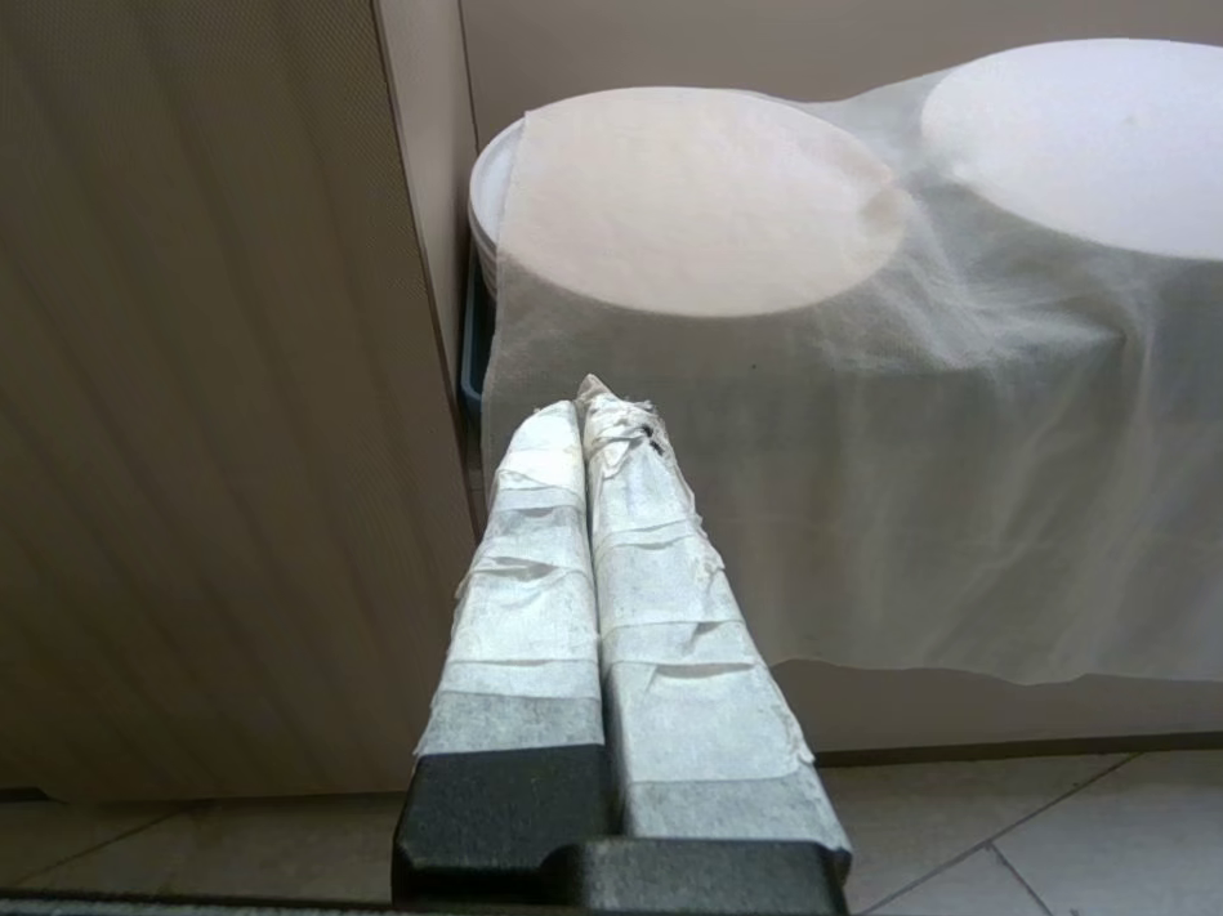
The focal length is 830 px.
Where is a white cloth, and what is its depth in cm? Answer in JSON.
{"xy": [1005, 436], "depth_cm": 42.6}
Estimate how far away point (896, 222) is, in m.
0.444
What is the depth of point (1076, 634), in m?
0.538
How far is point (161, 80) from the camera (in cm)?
28.7
